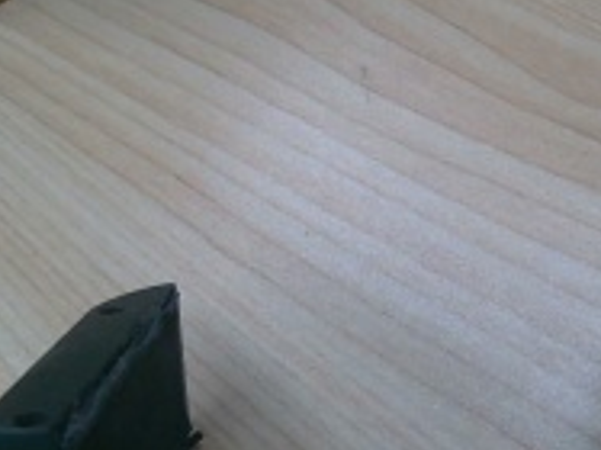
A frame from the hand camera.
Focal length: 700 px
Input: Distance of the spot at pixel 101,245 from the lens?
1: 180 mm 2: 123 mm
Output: 2
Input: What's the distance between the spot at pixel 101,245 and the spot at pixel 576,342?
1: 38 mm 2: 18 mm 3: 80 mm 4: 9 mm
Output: 3
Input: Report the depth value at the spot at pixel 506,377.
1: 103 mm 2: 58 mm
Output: 1
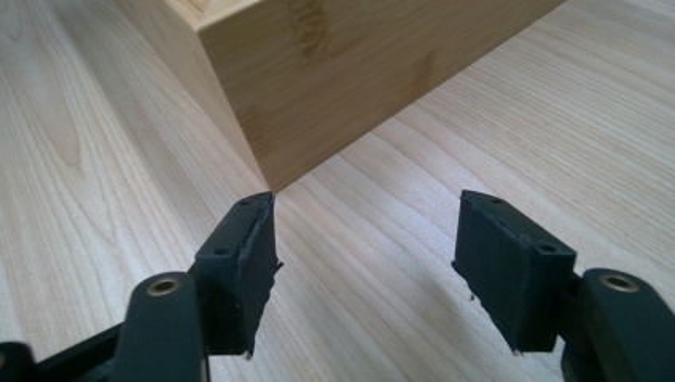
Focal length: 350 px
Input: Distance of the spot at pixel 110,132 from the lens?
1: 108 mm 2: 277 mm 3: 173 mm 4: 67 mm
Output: 3
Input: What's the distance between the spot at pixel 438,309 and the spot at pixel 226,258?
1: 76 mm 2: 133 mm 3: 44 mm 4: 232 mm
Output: 1
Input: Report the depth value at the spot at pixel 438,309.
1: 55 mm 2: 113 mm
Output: 2
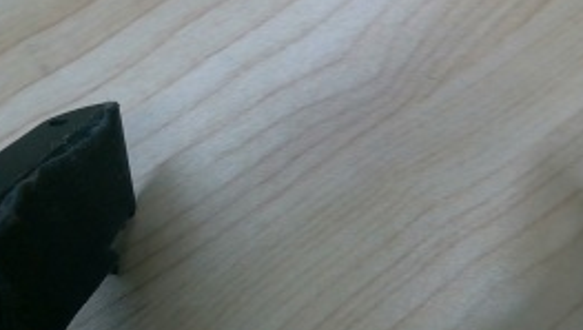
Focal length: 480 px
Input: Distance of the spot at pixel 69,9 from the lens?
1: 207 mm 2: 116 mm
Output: 2
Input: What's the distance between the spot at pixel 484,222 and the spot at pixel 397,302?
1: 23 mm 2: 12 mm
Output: 1
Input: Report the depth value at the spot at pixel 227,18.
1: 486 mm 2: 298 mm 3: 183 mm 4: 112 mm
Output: 4
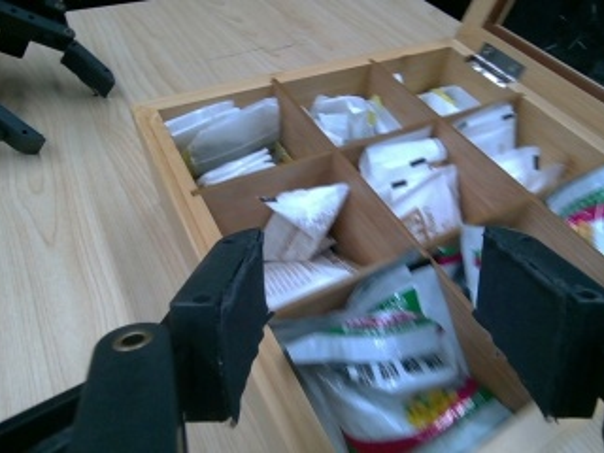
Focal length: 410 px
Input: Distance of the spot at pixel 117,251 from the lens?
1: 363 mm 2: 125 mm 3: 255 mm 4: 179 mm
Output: 3
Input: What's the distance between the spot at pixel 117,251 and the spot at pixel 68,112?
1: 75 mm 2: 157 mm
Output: 2
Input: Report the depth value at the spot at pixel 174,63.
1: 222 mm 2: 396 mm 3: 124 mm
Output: 2
